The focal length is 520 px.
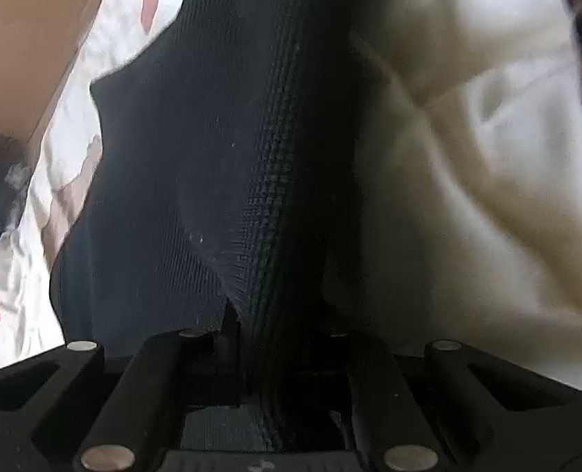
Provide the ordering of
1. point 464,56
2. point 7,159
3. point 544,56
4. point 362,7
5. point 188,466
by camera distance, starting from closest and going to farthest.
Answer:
point 188,466, point 544,56, point 464,56, point 362,7, point 7,159

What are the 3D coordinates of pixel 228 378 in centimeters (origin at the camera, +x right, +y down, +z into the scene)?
(-1.2, 2.7, 9.5)

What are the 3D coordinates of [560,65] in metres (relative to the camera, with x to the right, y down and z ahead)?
(0.061, -0.036, 0.099)

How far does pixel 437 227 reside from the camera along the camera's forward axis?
127mm

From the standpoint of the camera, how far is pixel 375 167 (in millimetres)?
144

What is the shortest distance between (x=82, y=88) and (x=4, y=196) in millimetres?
360

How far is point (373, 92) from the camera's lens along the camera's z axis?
0.147 metres

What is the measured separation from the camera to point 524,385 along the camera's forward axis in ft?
0.250

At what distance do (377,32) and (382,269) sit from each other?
0.239 ft

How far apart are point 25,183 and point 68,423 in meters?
0.731

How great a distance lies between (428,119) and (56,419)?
0.114 meters

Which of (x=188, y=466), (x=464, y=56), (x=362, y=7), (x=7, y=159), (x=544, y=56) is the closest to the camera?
(x=188, y=466)

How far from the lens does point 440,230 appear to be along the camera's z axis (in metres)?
0.126

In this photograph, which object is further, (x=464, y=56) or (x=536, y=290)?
(x=464, y=56)

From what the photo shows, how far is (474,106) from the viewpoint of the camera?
0.118 meters

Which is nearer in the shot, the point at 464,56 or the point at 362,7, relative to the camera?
the point at 464,56

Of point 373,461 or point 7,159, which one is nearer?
point 373,461

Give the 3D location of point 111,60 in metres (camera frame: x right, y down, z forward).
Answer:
(-0.143, -0.139, 0.376)

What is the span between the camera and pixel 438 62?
13.5 centimetres

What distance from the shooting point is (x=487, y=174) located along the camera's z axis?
0.115 metres

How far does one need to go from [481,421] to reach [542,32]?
3.59 inches

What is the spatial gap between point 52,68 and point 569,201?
0.613 metres

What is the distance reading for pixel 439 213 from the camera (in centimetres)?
12.6
